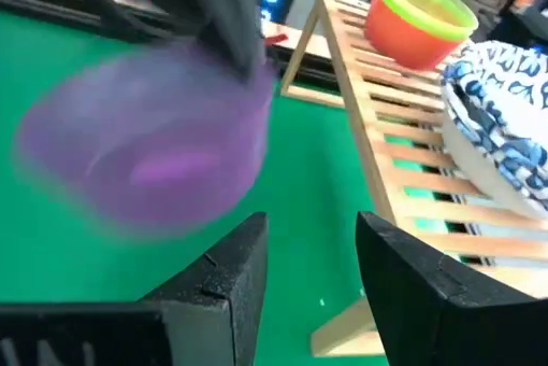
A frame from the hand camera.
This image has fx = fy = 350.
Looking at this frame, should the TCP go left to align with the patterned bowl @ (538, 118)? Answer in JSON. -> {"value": false}
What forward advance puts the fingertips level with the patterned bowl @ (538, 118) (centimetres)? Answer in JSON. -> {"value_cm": 22.4}
